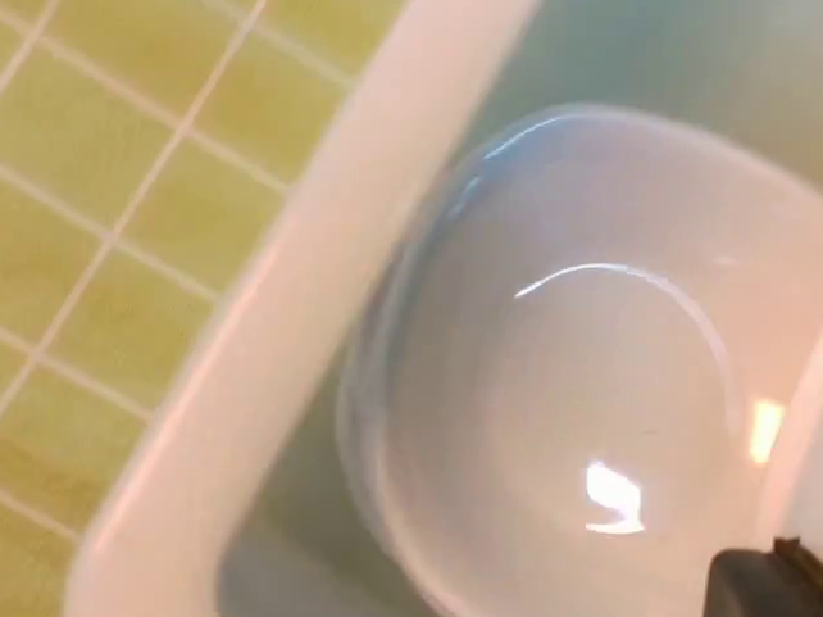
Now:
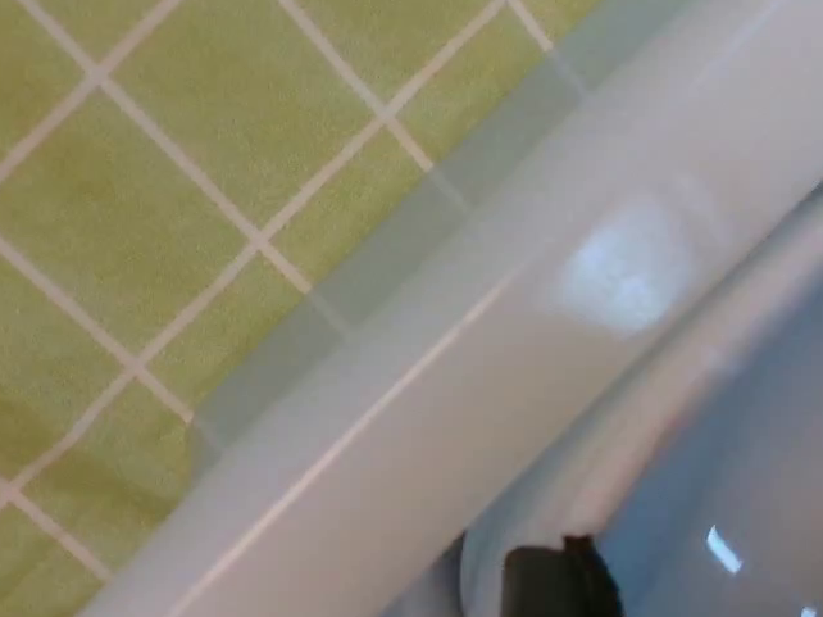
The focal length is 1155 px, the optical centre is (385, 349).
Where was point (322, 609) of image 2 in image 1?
[265, 412]
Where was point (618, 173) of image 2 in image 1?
[372, 112]
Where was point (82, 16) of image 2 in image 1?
[91, 200]
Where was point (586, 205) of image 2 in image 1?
[359, 134]
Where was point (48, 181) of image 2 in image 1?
[91, 320]
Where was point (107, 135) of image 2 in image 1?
[126, 278]
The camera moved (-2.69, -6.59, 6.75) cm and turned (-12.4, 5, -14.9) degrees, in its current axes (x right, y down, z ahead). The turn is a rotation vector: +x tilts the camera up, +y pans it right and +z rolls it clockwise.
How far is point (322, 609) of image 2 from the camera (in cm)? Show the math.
Match in image 1: (265, 412)
Lens distortion: small
Corrected for the turn = (265, 412) rotated by (12.4, -5, 14.9) degrees = (181, 115)
Parallax in y = 115 − 609 = -494 px
Pixels from centre = 115 − 349 = -234 px
Depth = (focal length × move down − pixels from centre × move ahead) ÷ parallax = (1155 × (-6.59) − (-234) × 6.75) ÷ (-494) = (-7611.45 − (-1579.5)) ÷ (-494) = -6031.95 ÷ (-494) = 12.2 cm
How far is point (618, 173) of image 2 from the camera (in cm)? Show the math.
Match in image 1: (372, 112)
Lens distortion: small
Corrected for the turn = (372, 112) rotated by (12.4, -5, 14.9) degrees = (367, -172)
Parallax in y = -172 − 173 = -345 px
Pixels from centre = -172 − 349 = -521 px
Depth = (focal length × move down − pixels from centre × move ahead) ÷ parallax = (1155 × (-6.59) − (-521) × 6.75) ÷ (-345) = (-7611.45 − (-3516.75)) ÷ (-345) = -4094.7 ÷ (-345) = 11.9 cm
